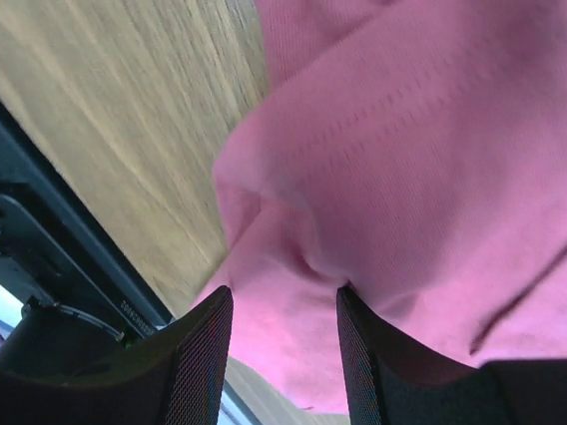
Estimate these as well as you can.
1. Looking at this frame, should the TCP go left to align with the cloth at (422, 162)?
nope
